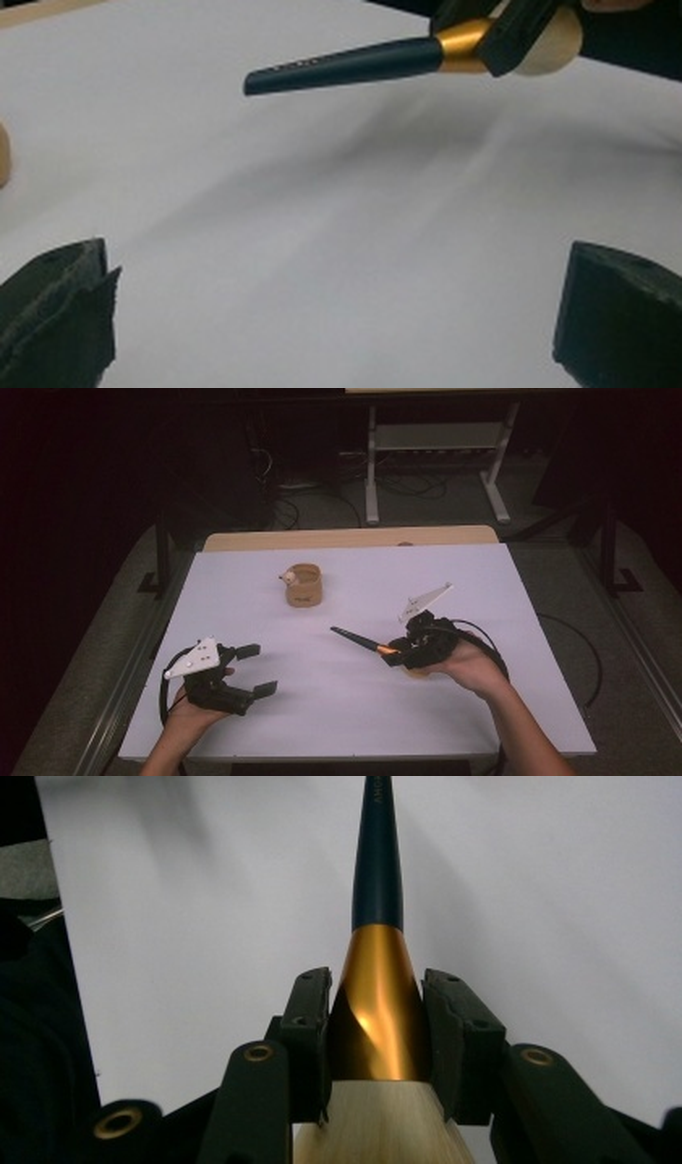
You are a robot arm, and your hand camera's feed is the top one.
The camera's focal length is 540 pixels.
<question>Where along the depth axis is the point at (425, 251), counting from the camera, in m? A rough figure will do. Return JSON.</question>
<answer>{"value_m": 0.27}</answer>
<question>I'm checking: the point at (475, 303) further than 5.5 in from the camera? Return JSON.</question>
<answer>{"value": true}</answer>
